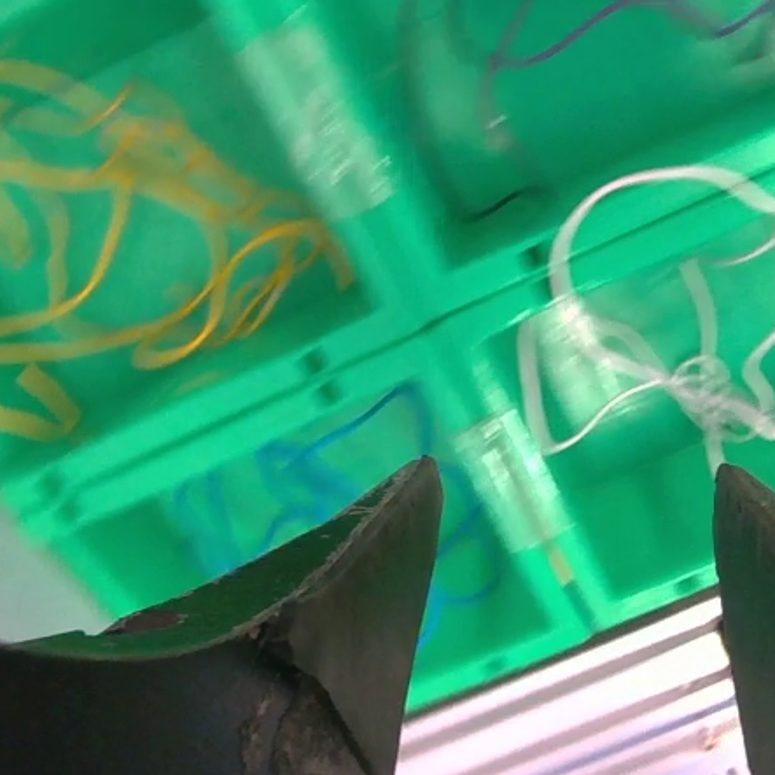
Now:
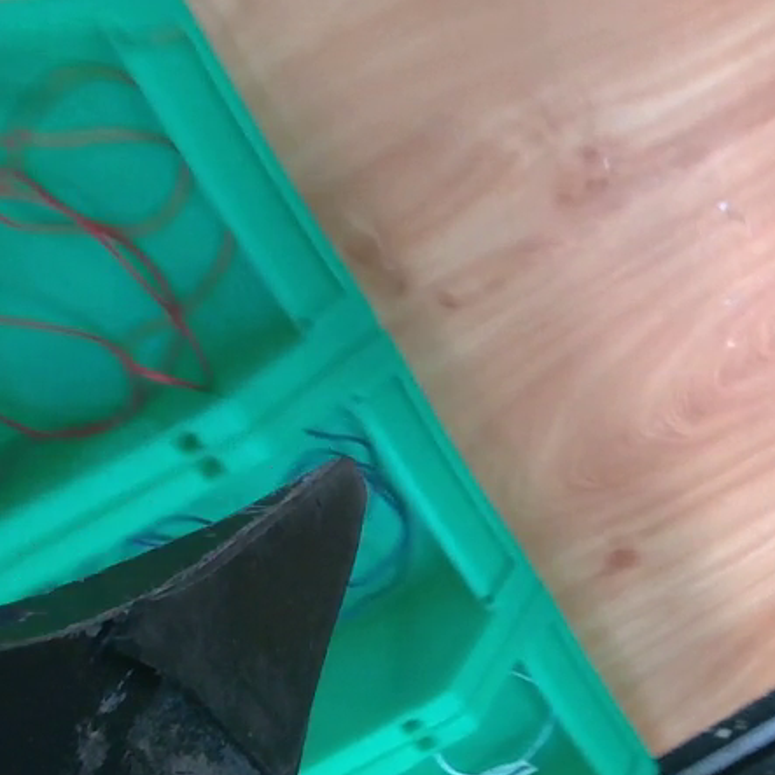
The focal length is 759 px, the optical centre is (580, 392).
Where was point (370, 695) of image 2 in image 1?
[766, 120]
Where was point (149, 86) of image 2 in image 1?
out of view
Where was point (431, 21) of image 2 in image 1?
out of view
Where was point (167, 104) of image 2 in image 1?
out of view
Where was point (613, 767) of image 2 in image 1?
out of view
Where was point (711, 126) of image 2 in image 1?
out of view
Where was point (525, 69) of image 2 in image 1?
out of view
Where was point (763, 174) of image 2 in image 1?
out of view
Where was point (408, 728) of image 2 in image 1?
out of view
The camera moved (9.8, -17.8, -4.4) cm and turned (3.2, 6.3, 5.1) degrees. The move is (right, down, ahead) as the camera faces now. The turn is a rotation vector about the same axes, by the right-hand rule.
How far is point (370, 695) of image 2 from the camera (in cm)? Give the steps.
Same point in image 1: (766, 120)
Lens distortion: small
With the camera's turn undone = (766, 120) rotated by (-3.2, -6.3, -5.1) degrees = (655, 160)
Disparity in y = 160 - 695 = -535 px
Pixels from centre = 160 - 392 = -232 px
Depth = (focal length * move down - pixels from centre * move ahead) / disparity = (759 * (-17.8) - (-232) * (-4.4)) / (-535) = (-13510.2 - 1020.8) / (-535) = -14531 / (-535) = 27.2 cm
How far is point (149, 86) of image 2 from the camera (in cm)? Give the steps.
Same point in image 1: out of view, so can't triangulate
Depth: about 21.5 cm
